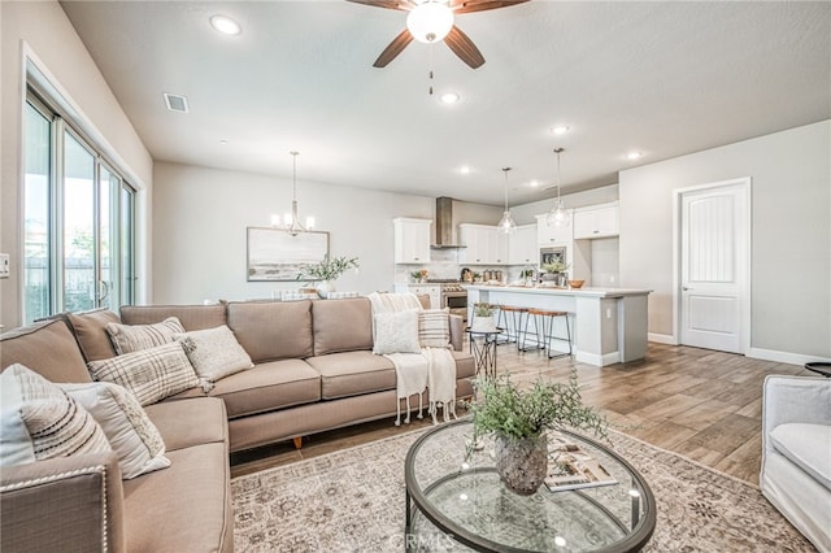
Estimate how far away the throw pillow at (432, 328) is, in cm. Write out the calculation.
Endpoints: (434, 309), (434, 347)
Actual size ≈ 33.4 cm
Size in pixels = 347 - 309 = 38 px
Focal length ≈ 350 px
Distance = focal length * actual size / size in pixels = 350 * 33.4 / 38 = 307.6 cm
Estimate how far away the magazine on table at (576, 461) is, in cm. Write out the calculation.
Endpoints: (544, 481), (617, 481)
Actual size ≈ 28.4 cm
Size in pixels = 617 - 544 = 73 px
Distance = focal length * actual size / size in pixels = 350 * 28.4 / 73 = 136.2 cm
